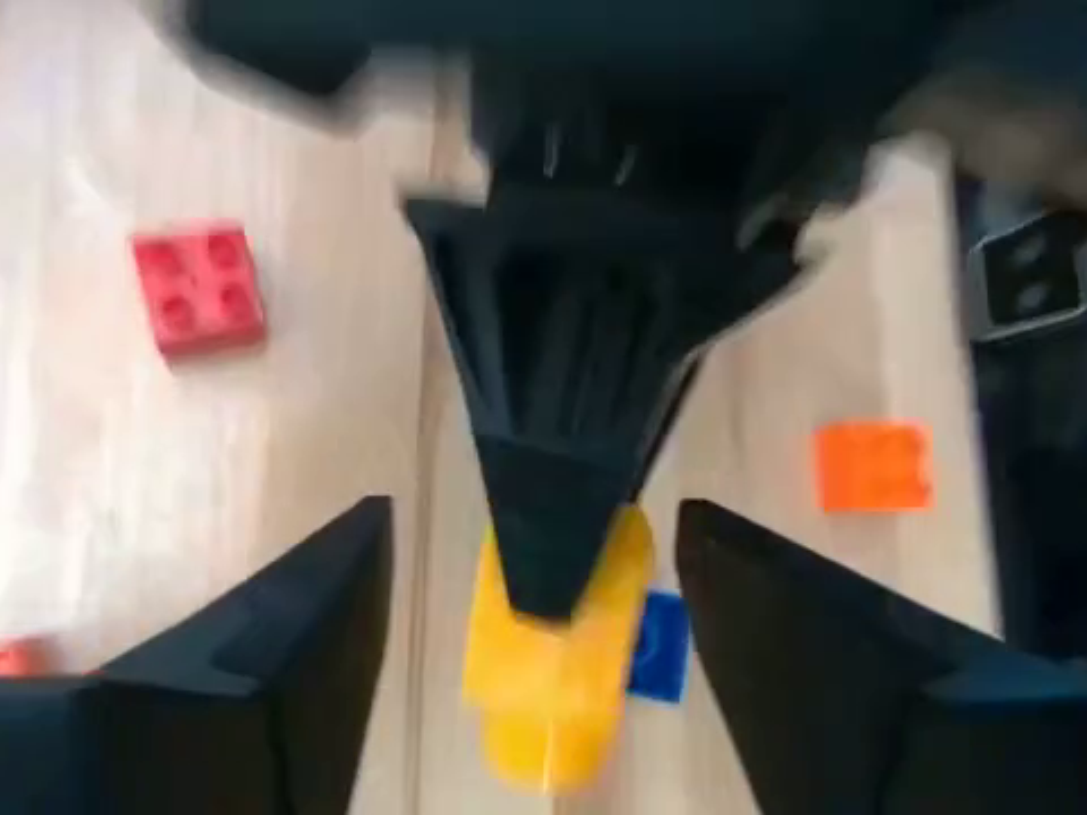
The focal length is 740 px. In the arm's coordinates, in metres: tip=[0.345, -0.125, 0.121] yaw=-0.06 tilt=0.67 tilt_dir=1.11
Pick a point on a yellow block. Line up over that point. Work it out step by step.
Yellow block: pixel (544, 671)
Where the gripper would land: (382, 578)
Gap right in the image ≈ 0.014 m
Gap up in the image ≈ -0.021 m
Image right, in the arm's axes = (cos(yaw), sin(yaw)) = (cos(-0.06), sin(-0.06)) = (0.998, -0.060)
Image up, in the arm's axes = (-sin(yaw), cos(yaw)) = (0.060, 0.998)
Move = gap right × image right + gap up × image up = 0.014 × (0.998, -0.060) + (-0.021) × (0.060, 0.998) = (0.013, -0.022) m
New position = tip + move = (0.345, -0.125) + (0.013, -0.022) = (0.358, -0.147) m
Distance to move = √(0.013² + (-0.022)²) = 0.026 m
Lined up before moving (within 0.02 m)? 0.026 ≥ 0.02, so no
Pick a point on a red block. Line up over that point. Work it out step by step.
Red block: pixel (198, 268)
Where the gripper would land: (382, 578)
Gap right in the image ≈ -0.059 m
Gap up in the image ≈ 0.085 m
Image right, in the arm's axes = (cos(yaw), sin(yaw)) = (cos(-0.06), sin(-0.06)) = (0.998, -0.060)
Image up, in the arm's axes = (-sin(yaw), cos(yaw)) = (0.060, 0.998)
Move = gap right × image right + gap up × image up = -0.059 × (0.998, -0.060) + 0.085 × (0.060, 0.998) = (-0.054, 0.088) m
New position = tip + move = (0.345, -0.125) + (-0.054, 0.088) = (0.291, -0.037) m
Distance to move = √((-0.054)² + 0.088²) = 0.103 m
Lined up before moving (within 0.02 m)? 0.103 ≥ 0.02, so no
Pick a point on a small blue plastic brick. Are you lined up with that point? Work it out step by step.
Small blue plastic brick: pixel (660, 653)
Where the gripper would land: (382, 578)
Gap right in the image ≈ 0.082 m
Gap up in the image ≈ -0.023 m
Image right, in the arm's axes = (cos(yaw), sin(yaw)) = (cos(-0.06), sin(-0.06)) = (0.998, -0.060)
Image up, in the arm's axes = (-sin(yaw), cos(yaw)) = (0.060, 0.998)
Move = gap right × image right + gap up × image up = 0.082 × (0.998, -0.060) + (-0.023) × (0.060, 0.998) = (0.080, -0.028) m
New position = tip + move = (0.345, -0.125) + (0.080, -0.028) = (0.425, -0.153) m
Distance to move = √(0.080² + (-0.028)²) = 0.085 m
Lined up (within 0.02 m)? 0.085 ≥ 0.02, so no
